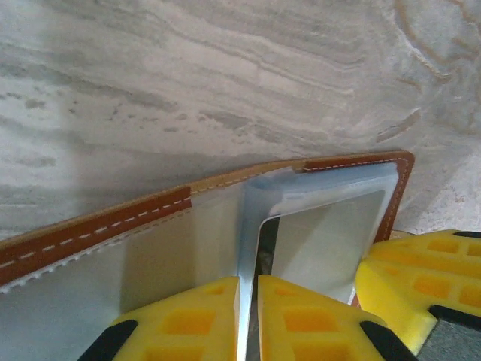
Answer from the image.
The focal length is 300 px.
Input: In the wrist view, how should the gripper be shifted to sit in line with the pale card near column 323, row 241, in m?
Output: right by 0.026 m; up by 0.009 m
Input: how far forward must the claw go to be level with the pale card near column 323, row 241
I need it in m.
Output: about 0.015 m
